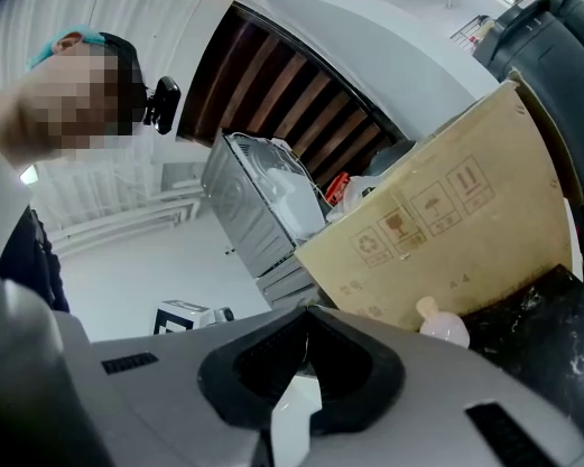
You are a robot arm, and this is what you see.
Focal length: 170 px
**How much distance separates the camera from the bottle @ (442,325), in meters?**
0.186 m

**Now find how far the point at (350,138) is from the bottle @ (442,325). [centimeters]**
200.6 cm

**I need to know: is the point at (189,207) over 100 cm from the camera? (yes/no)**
yes

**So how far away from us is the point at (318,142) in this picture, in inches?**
69.1 in

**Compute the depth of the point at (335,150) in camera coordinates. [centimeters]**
178.7 cm

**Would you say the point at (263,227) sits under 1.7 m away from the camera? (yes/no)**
yes

